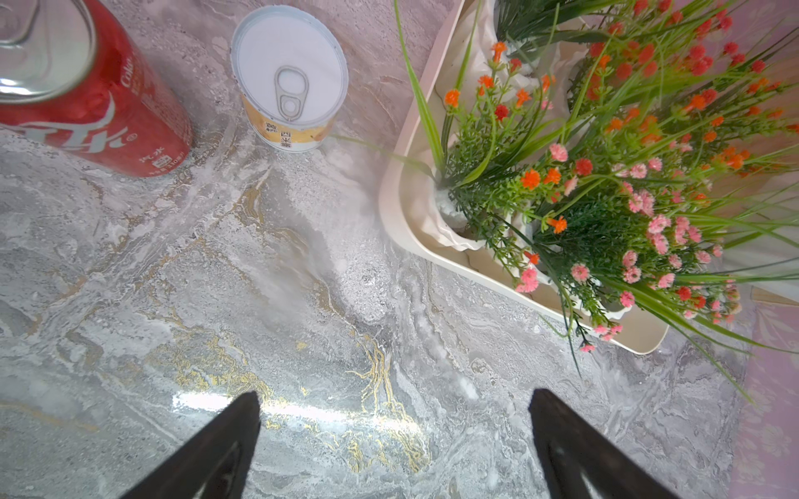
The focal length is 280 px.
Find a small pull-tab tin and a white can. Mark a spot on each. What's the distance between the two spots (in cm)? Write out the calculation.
Small pull-tab tin: pixel (289, 99), depth ≈ 19.0 cm
White can: pixel (287, 56), depth ≈ 18.9 cm
Difference in the image plane ≈ 2.7 cm
Depth difference = 19.0 − 18.9 = 0.1 cm
Distance = √(difference in the image plane² + depth difference²) = √(2.7² + 0.1²) = 2.7 cm
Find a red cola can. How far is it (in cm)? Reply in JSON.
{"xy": [84, 97], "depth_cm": 11.6}
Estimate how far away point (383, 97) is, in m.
0.276
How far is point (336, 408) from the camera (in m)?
0.263
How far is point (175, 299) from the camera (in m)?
0.217
